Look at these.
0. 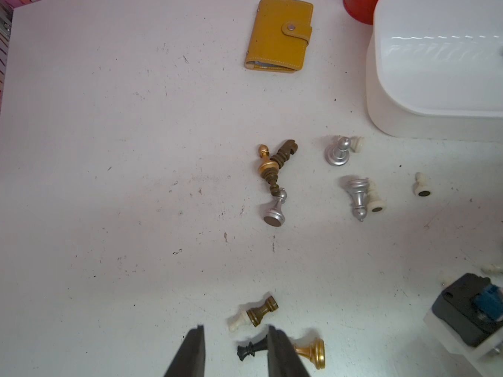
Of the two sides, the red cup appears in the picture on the right.
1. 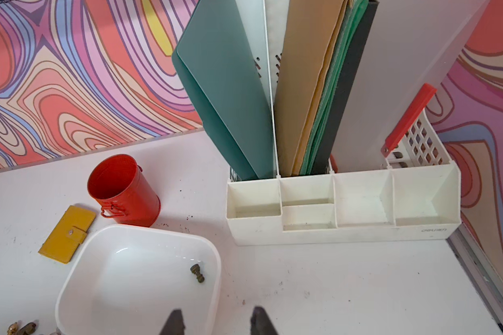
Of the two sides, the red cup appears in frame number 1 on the left.
